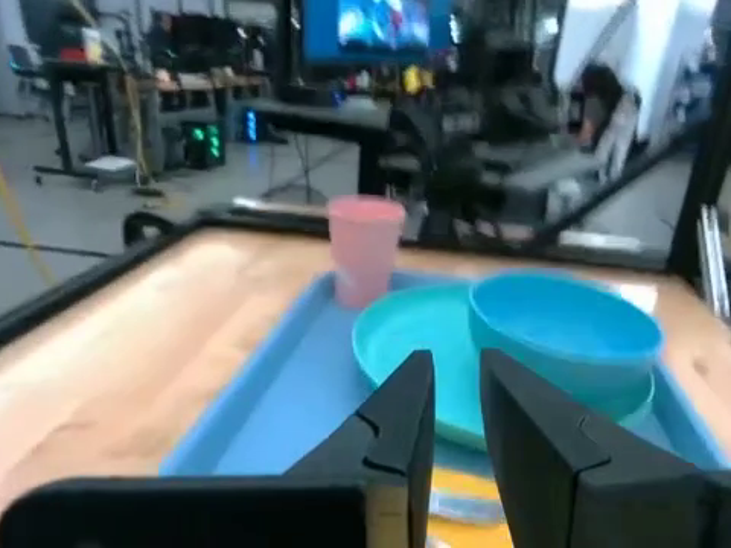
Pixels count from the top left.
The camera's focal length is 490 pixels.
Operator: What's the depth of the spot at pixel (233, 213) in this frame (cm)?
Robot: 81.3 cm
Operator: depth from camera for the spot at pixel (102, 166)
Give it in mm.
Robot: 4612 mm
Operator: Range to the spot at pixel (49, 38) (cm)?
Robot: 419.3 cm
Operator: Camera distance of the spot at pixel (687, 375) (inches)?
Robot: 17.6 in
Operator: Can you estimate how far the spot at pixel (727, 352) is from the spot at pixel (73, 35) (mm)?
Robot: 5072 mm
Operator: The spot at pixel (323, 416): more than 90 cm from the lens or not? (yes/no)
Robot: no
